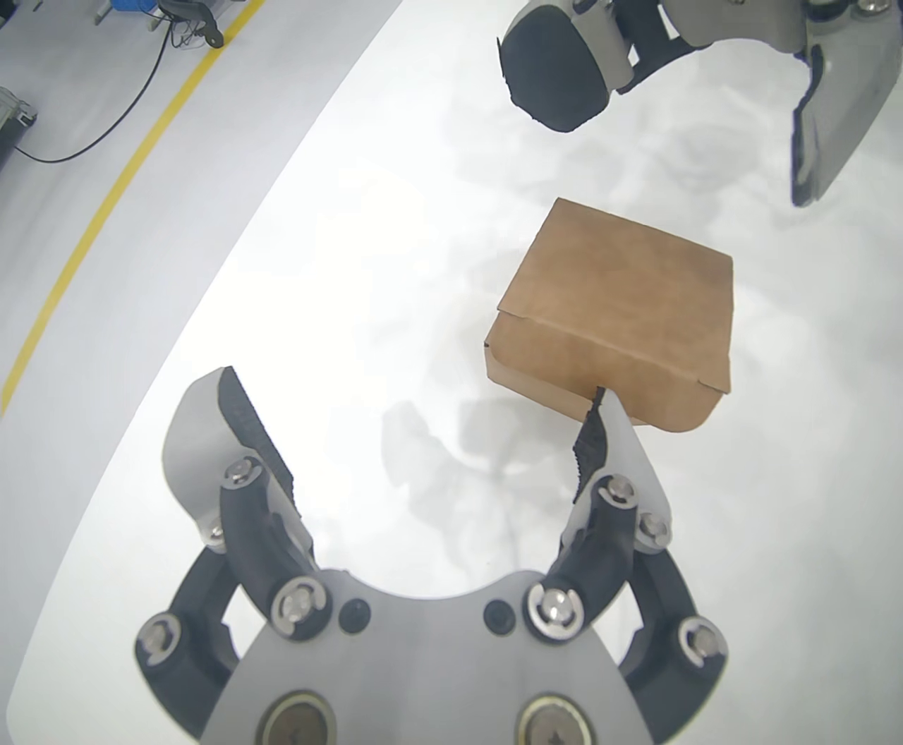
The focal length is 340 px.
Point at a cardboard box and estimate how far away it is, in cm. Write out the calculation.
Position in the image: (609, 301)
Edges: (509, 287), (728, 363)
Size in pixels = √((728 - 509)² + (363 - 287)²) = 232 px
True size ≈ 8.3 cm
Distance from the camera = focal length × true size / size in pixels = 340 × 8.3 / 232 = 12.2 cm
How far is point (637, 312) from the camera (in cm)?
12.1
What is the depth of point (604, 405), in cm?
11.0
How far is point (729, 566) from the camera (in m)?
0.190
